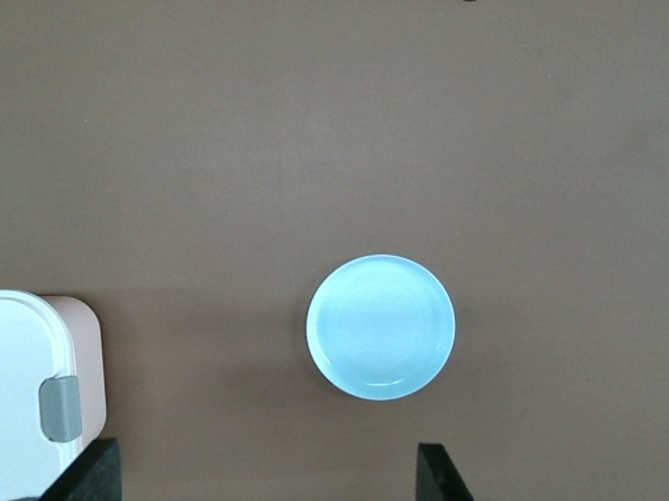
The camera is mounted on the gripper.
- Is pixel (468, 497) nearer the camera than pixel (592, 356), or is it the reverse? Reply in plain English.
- The nearer to the camera, of pixel (468, 497) and pixel (592, 356), is pixel (468, 497).
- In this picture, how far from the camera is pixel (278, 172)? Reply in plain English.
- Looking through the camera, pixel (278, 172) is about 24.9 inches away.
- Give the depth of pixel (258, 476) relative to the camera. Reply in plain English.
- From where the picture was taken, pixel (258, 476) is about 25.8 inches away.
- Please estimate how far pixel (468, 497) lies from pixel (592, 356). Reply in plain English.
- The Euclidean distance from pixel (468, 497) to pixel (592, 356) measures 24.7 inches.
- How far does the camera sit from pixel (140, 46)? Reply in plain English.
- Pixel (140, 46) is at a depth of 24.3 inches.
